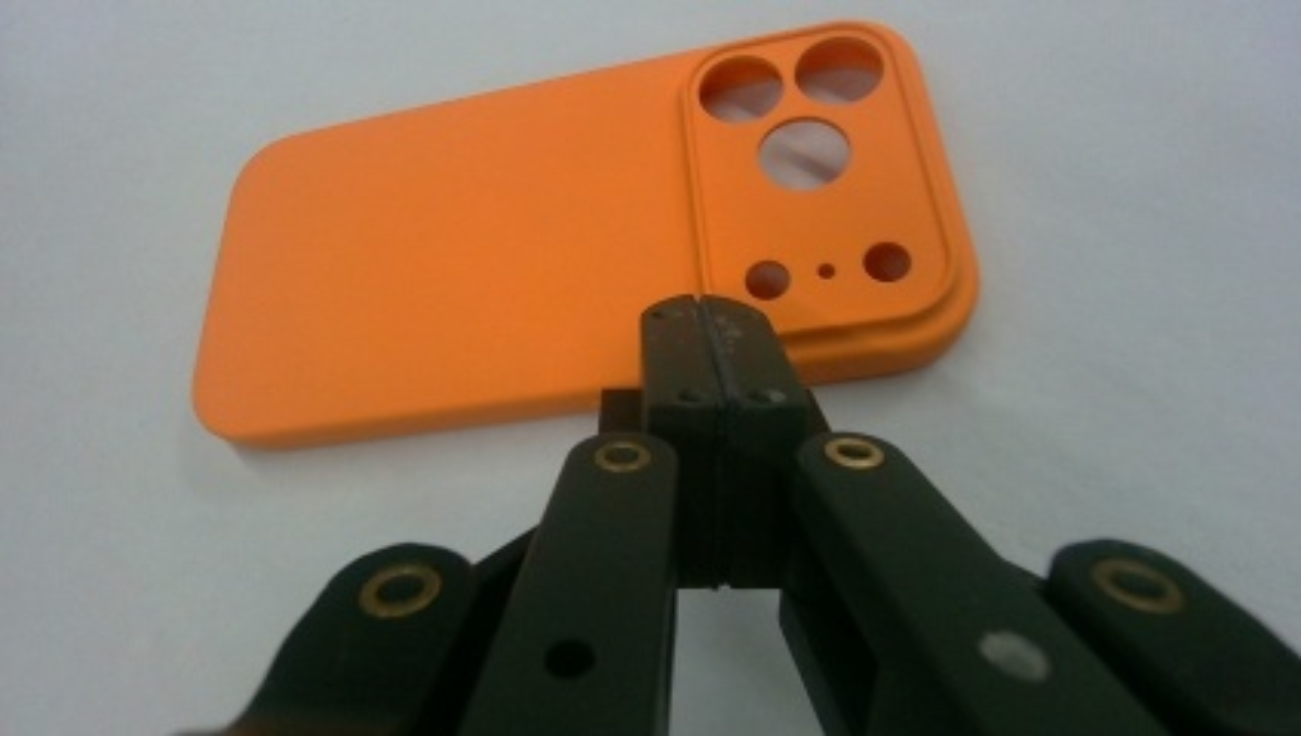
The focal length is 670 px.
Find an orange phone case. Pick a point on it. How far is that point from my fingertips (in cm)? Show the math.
Where the fingertips would meet: pixel (702, 406), depth ≈ 11.2 cm
Orange phone case: pixel (461, 234), depth ≈ 12.5 cm
Forward = object depth - fingertip depth = 12.5 - 11.2 = 1.3 cm
Right of the fingertips ≈ -4.4 cm
Down from the fingertips ≈ -3.1 cm
Straight-line distance = √(forward² + right² + down²) = √(1.3² + (-4.4)² + (-3.1)²) = 5.5 cm
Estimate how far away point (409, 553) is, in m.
0.06
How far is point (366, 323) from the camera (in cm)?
13.2
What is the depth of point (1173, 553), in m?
0.10
